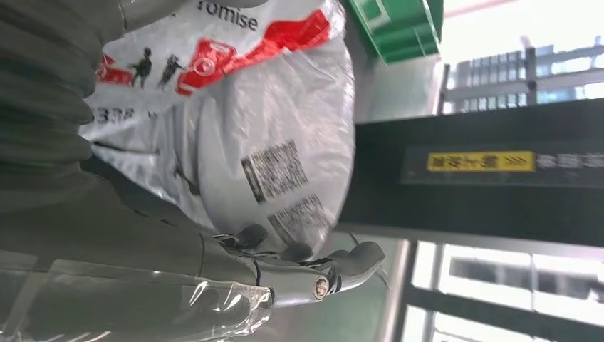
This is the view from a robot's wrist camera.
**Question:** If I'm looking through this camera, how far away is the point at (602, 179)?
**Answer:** 7.2 in

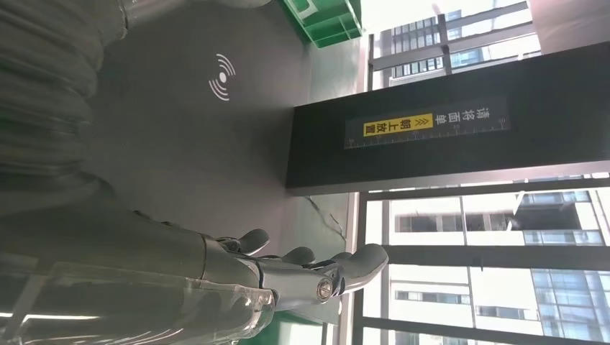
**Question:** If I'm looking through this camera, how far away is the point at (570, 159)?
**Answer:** 10.0 in

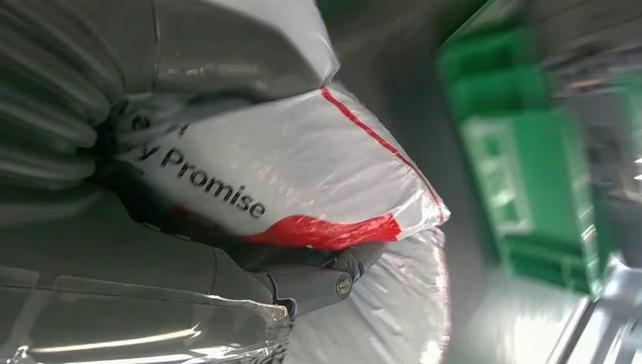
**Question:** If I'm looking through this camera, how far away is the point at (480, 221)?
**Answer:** 11.0 in

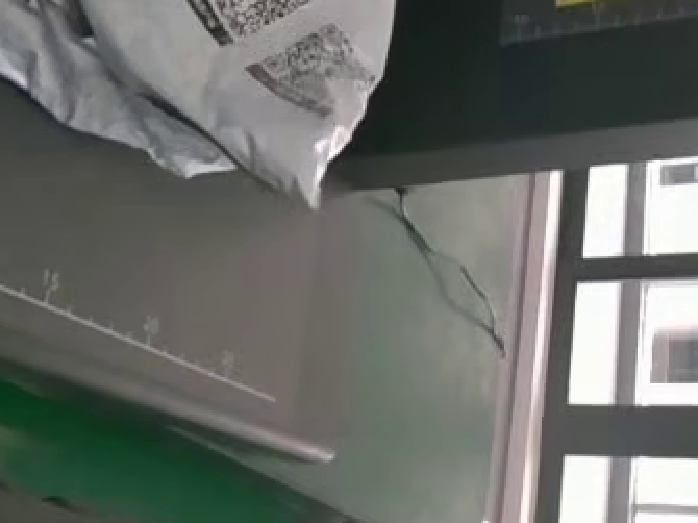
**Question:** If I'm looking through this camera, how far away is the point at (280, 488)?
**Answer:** 14.9 in

